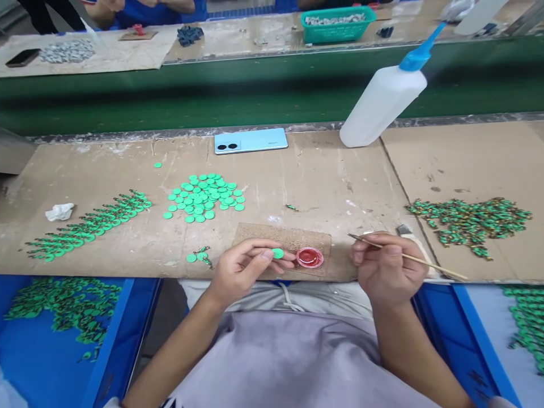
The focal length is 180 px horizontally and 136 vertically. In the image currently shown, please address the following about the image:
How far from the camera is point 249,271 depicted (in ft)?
0.721

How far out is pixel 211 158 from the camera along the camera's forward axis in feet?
1.265

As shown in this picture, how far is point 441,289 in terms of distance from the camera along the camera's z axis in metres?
0.456

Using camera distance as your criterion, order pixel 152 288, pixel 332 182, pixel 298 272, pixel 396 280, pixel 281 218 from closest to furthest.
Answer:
pixel 396 280 < pixel 298 272 < pixel 281 218 < pixel 332 182 < pixel 152 288

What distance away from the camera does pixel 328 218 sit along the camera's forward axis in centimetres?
34.1

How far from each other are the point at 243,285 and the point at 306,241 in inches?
5.72

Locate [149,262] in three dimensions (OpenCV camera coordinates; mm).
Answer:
(-214, 136, 289)

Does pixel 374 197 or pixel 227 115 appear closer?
pixel 374 197

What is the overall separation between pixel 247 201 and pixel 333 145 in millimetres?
250

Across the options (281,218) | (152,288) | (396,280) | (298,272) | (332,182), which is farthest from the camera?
(152,288)

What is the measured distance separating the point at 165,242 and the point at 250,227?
0.161 m

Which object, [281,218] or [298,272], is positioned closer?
[298,272]

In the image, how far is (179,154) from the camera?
0.383 meters

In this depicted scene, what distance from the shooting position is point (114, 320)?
0.328 meters

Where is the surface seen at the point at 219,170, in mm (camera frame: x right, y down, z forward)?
(-113, -94, 373)

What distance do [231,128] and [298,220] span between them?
0.326m

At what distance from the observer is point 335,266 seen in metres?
0.310

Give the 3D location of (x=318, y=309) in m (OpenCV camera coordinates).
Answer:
(0.091, 0.285, 0.384)

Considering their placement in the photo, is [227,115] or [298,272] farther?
[227,115]

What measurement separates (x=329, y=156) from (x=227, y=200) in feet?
0.811

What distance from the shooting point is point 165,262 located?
11.41 inches

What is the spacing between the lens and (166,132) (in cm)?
40.9

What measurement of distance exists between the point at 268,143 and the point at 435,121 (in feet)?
1.237
